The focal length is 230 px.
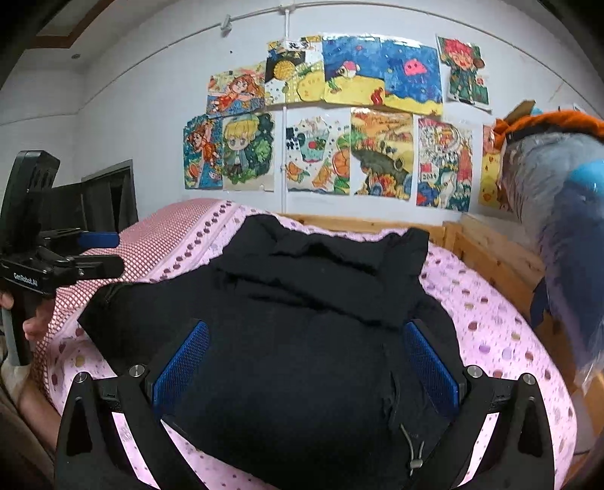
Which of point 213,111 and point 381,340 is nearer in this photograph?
point 381,340

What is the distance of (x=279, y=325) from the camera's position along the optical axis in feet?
0.872

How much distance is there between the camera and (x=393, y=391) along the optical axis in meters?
0.179

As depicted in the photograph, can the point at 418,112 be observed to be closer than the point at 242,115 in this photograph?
Yes

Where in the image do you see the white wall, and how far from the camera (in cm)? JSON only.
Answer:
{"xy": [150, 113], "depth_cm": 98.0}

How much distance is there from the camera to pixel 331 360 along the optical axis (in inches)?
8.23

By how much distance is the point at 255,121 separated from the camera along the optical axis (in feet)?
2.900

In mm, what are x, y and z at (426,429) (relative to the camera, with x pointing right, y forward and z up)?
(104, 139, -149)

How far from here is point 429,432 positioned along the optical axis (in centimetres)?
13.5

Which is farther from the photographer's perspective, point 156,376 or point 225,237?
point 225,237

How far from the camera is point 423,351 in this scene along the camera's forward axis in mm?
84

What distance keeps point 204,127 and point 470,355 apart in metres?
1.255

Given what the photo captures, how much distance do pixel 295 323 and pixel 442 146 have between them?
35.07 inches

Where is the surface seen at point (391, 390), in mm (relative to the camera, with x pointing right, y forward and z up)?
(80, 180, -125)

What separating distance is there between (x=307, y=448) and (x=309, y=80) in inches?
41.49

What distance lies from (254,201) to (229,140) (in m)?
0.316

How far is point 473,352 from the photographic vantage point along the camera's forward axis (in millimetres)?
238

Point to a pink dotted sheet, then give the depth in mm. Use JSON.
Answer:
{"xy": [490, 331], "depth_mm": 259}

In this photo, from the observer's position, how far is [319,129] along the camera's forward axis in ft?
2.764
